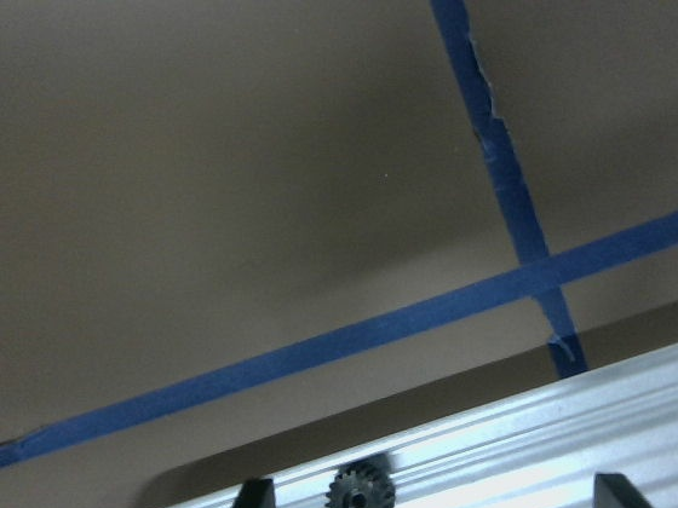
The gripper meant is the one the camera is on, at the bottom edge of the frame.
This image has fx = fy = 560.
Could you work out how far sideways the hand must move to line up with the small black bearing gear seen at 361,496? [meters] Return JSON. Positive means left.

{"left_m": 0.022}

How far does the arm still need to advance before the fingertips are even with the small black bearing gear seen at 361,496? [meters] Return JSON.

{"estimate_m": 0.024}

